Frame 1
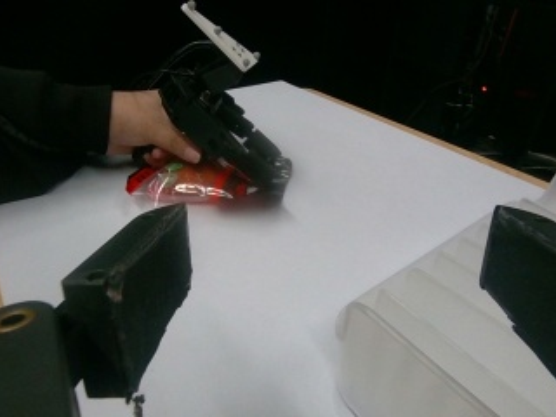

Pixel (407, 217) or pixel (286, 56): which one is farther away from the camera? pixel (286, 56)
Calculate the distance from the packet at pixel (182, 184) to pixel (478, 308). 10.7 inches
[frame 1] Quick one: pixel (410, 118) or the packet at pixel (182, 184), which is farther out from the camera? pixel (410, 118)
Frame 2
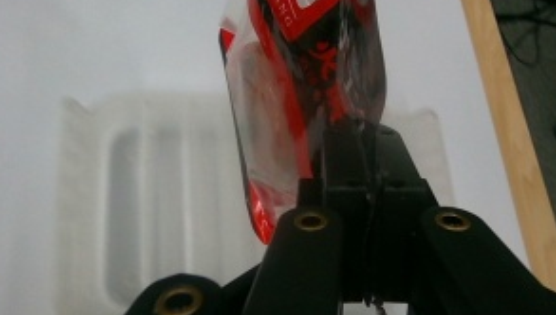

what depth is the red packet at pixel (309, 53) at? 4.2 inches
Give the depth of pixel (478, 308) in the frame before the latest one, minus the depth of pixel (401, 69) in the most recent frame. -8.5 inches
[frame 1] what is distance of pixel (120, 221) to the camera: 13.6 inches
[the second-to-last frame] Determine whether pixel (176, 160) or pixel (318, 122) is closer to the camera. pixel (176, 160)
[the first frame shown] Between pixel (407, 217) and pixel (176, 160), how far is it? 9.4 inches
